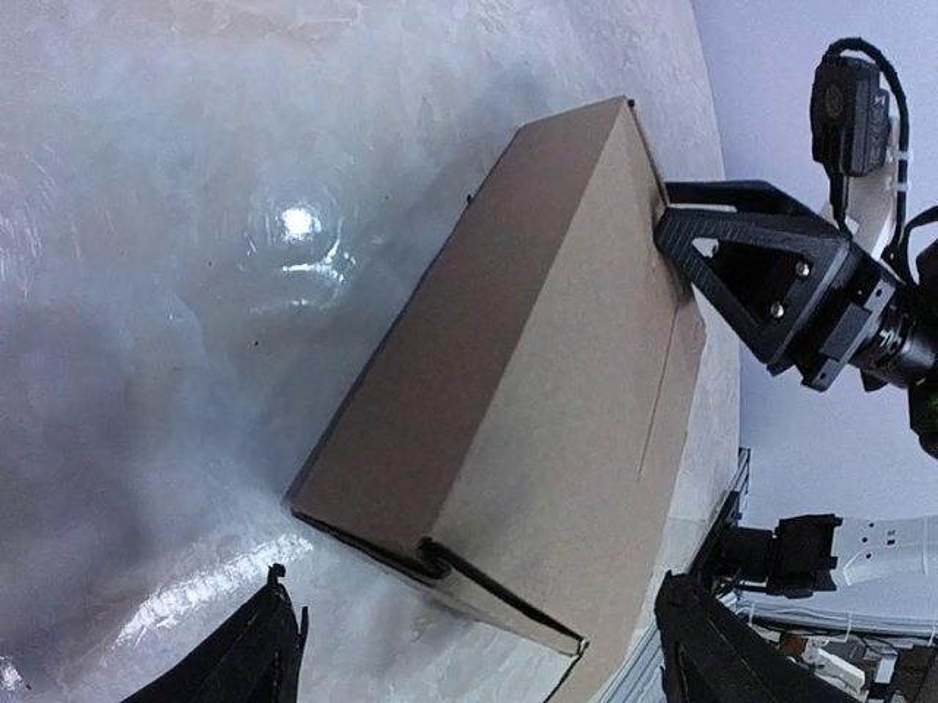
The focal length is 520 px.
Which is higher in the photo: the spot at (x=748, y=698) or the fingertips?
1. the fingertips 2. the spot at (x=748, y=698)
1.
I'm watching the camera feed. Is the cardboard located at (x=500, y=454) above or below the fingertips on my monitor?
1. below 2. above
2.
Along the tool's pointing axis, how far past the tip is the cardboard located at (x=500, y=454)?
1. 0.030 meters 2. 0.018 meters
1.
